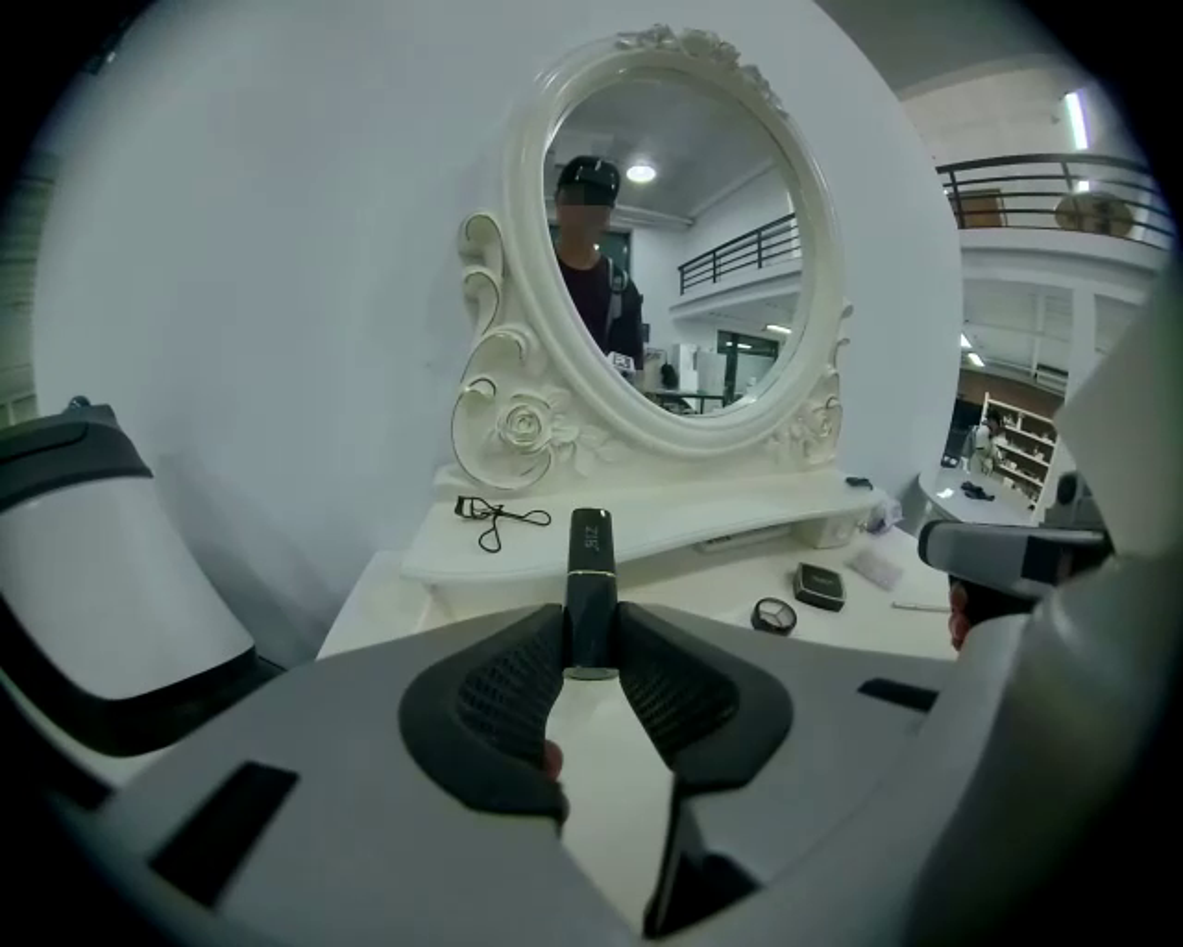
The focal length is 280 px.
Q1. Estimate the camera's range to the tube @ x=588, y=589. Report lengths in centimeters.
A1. 10.7 cm or so.

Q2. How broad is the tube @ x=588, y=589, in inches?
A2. About 0.8 in, judging by the image.

